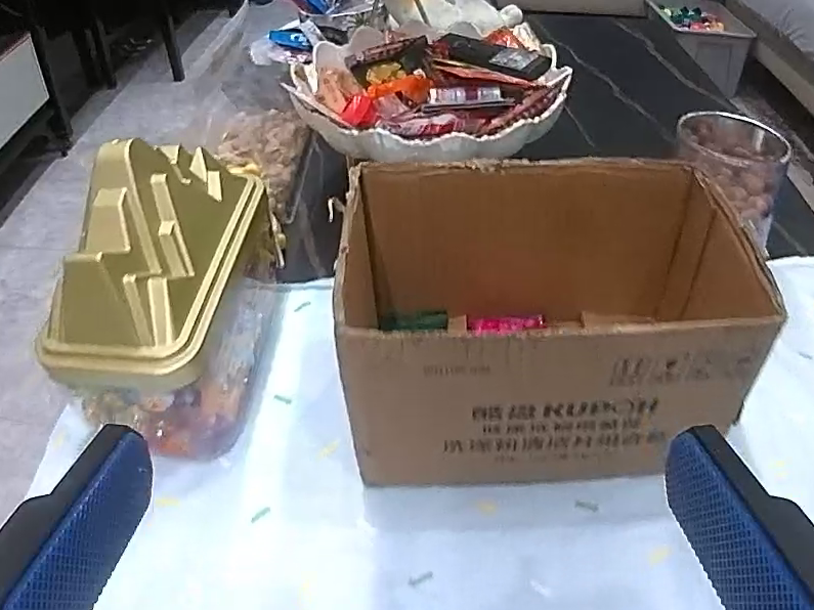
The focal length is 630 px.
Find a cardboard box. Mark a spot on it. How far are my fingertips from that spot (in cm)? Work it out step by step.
Where the fingertips would meet: pixel (407, 415), depth ~ 13.1 cm
Cardboard box: pixel (657, 297), depth ~ 46.1 cm
Ahead = object depth - fingertip depth = 46.1 - 13.1 = 33.0 cm
Right of the fingertips ~ 19.3 cm
Down from the fingertips ~ 0.1 cm
Straight-line distance = sqrt(ahead**2 + right**2 + down**2) = sqrt(33.0**2 + 19.3**2 + 0.1**2) = 38.2 cm
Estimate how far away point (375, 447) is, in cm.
34.9
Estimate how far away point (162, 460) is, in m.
0.401
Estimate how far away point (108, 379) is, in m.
0.347
